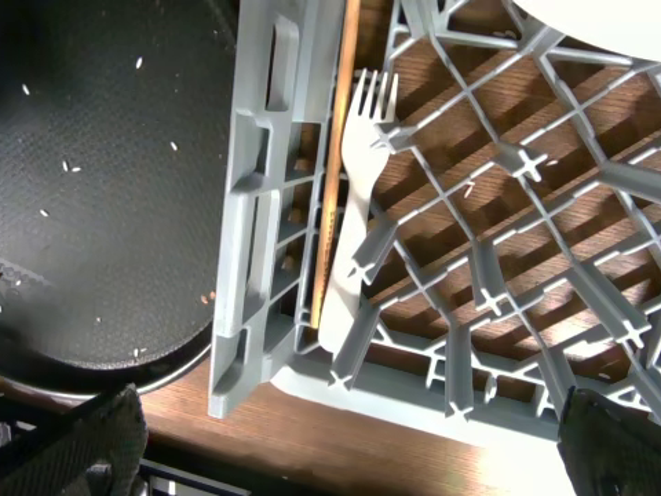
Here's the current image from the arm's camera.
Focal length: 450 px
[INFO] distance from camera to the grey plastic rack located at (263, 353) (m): 0.24
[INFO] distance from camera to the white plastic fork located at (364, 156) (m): 0.24
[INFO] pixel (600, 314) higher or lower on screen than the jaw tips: higher
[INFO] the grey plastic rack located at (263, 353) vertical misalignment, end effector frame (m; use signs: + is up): -0.08
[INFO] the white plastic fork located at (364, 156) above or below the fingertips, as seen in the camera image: above
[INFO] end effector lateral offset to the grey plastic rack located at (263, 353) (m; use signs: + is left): +0.05
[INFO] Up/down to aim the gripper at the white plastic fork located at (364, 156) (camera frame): up
